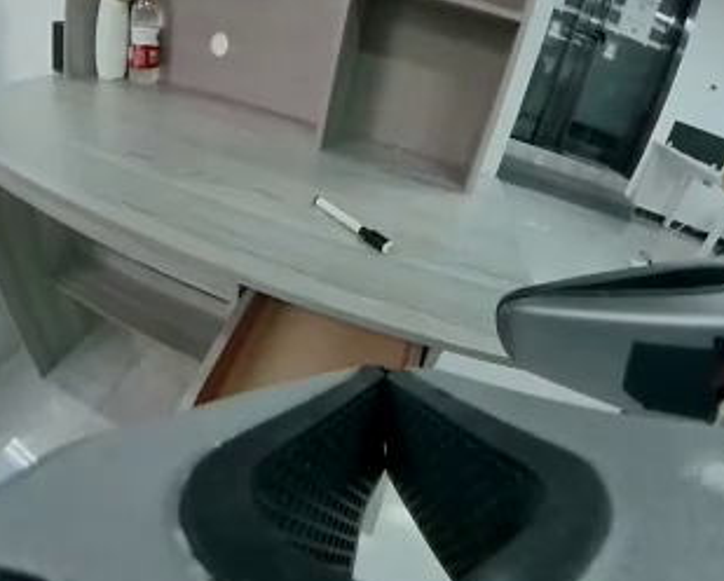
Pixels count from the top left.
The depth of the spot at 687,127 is 203 centimetres.
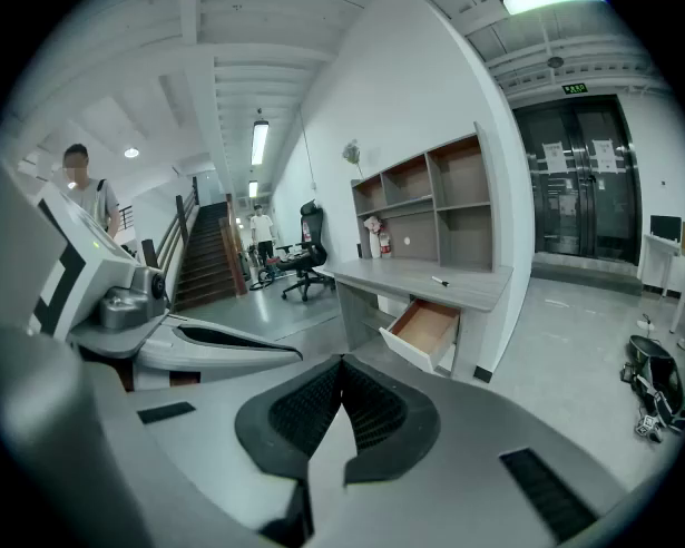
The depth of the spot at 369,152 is 109 centimetres.
